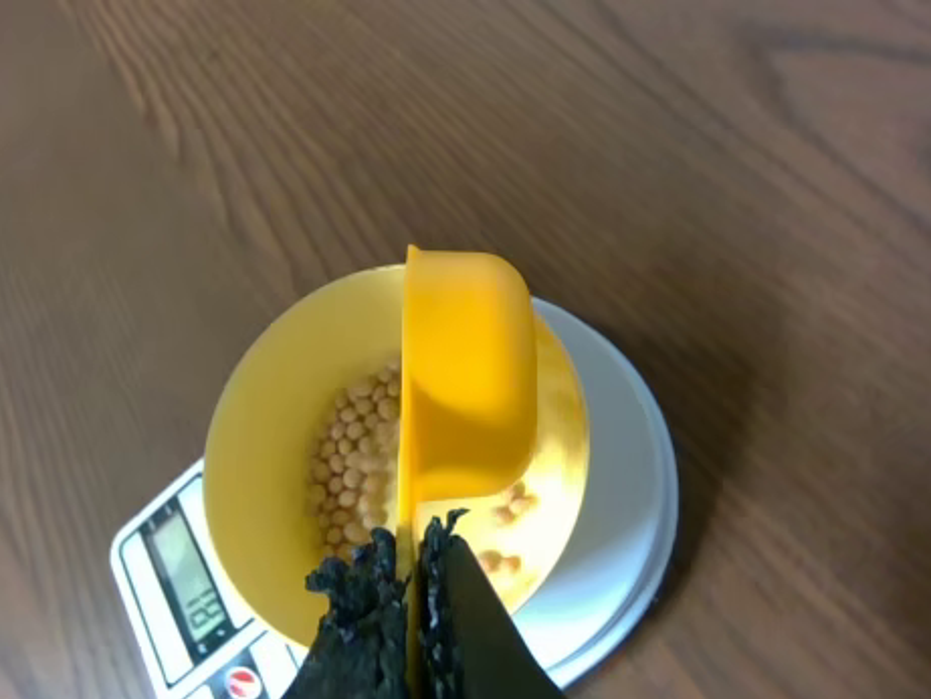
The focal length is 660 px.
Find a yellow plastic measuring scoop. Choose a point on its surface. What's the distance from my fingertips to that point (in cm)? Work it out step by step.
Where the fingertips would meet: at (392, 601), depth ≈ 9.5 cm
Yellow plastic measuring scoop: at (469, 405), depth ≈ 14.0 cm
Forward = object depth − fingertip depth = 14.0 − 9.5 = 4.5 cm
Right of the fingertips ≈ 1.6 cm
Down from the fingertips ≈ -2.5 cm
Total distance = √(forward² + right² + down²) = √(4.5² + 1.6² + (-2.5)²) = 5.4 cm
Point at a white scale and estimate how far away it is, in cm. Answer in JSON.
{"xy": [223, 665], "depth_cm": 24.9}
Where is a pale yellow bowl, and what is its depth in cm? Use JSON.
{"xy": [330, 342], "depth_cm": 23.5}
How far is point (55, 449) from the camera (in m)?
0.344
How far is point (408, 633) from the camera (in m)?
0.073
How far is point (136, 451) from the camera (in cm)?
32.7
